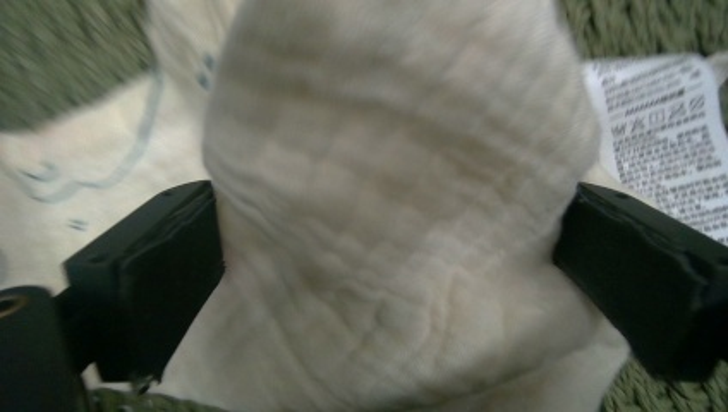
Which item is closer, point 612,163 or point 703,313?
point 703,313

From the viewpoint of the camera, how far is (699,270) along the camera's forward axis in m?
0.063

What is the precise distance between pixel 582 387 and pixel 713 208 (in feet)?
0.231

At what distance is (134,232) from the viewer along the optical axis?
2.74 inches

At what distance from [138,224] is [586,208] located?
0.316ft

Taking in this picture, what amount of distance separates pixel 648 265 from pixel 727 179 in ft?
0.242

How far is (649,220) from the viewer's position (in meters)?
0.075

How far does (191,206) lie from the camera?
0.280 ft

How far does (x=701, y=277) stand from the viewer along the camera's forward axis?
6.2 centimetres

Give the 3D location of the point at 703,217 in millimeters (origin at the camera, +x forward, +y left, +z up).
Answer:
(113, -103, -3)

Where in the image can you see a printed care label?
[661,146]

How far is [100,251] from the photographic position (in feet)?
0.208

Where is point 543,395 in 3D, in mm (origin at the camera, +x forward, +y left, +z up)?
(99, -48, -51)

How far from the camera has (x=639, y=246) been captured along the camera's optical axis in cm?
7.2

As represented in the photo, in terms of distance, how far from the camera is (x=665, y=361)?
67mm

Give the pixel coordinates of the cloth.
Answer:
(395, 172)
